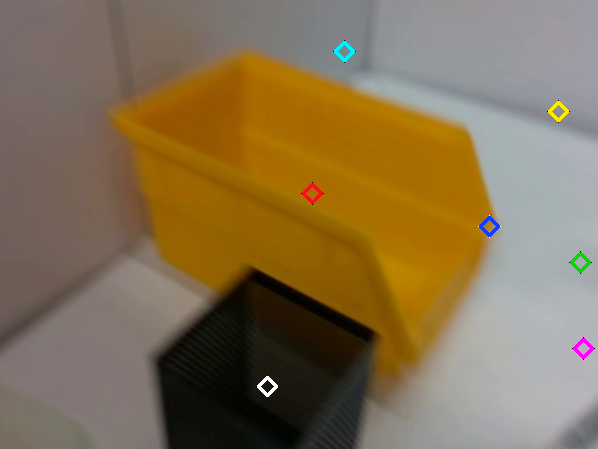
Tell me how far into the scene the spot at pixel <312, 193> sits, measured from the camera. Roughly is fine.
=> Relative to the camera, the spot at pixel <312, 193> sits at a depth of 19 in.
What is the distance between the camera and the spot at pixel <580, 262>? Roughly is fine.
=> The spot at pixel <580, 262> appears at a camera distance of 19 in.
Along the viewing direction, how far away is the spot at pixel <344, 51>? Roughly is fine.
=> The depth of the spot at pixel <344, 51> is 27 in.
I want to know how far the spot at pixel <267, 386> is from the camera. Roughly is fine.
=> The spot at pixel <267, 386> lies at roughly 13 in from the camera.
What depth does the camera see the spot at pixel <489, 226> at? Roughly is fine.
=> From the look of it, the spot at pixel <489, 226> is 16 in from the camera.
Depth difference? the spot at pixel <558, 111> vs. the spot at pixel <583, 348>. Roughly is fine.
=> The spot at pixel <558, 111> is more remote from the camera than the spot at pixel <583, 348> by 10 in.
